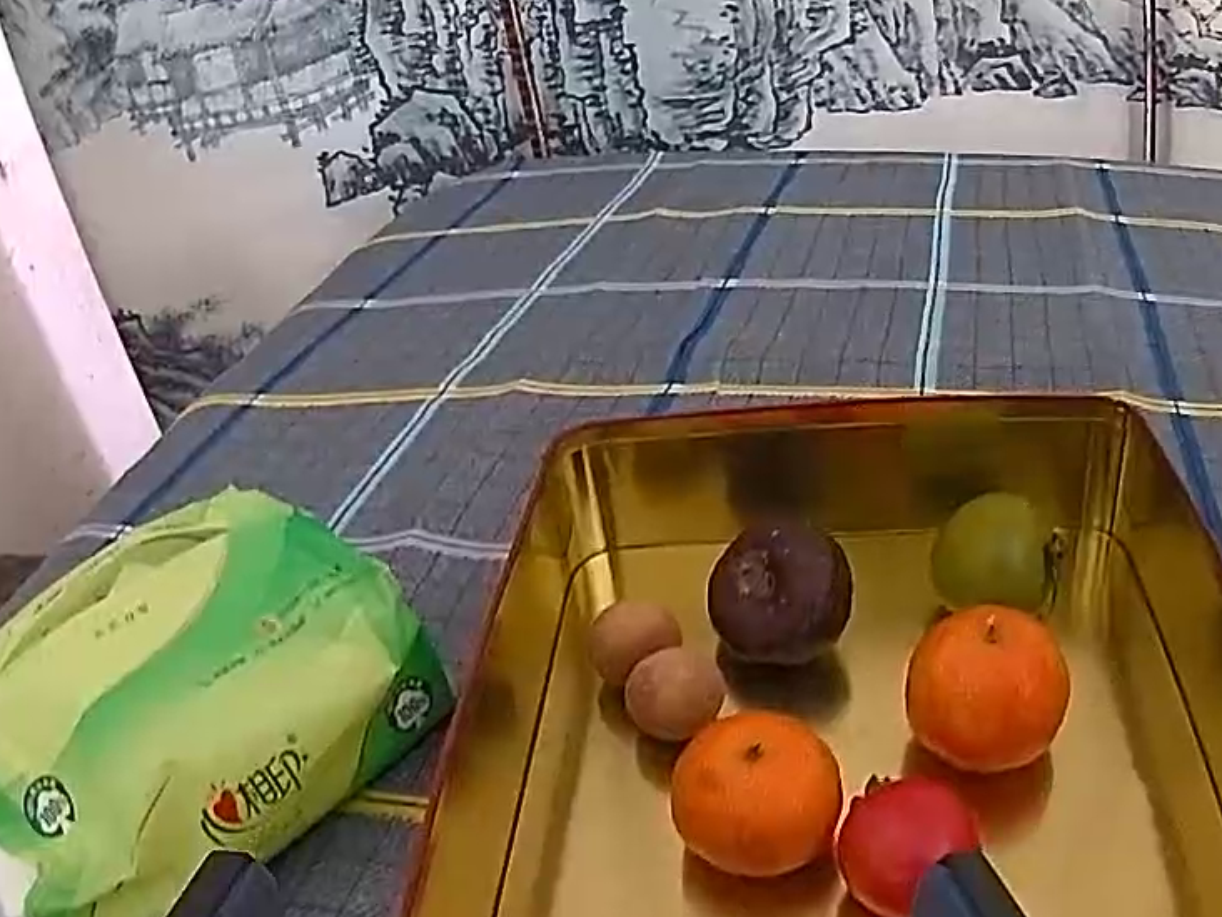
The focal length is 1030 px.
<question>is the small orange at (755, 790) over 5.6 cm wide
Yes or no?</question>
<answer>no</answer>
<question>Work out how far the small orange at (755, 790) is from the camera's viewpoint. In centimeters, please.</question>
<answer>around 21.4 cm</answer>
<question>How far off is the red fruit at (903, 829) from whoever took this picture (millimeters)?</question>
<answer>around 201 mm</answer>
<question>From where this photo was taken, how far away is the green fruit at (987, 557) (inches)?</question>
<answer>around 10.2 in</answer>
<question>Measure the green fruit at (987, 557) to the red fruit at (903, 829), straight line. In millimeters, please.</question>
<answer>around 91 mm</answer>
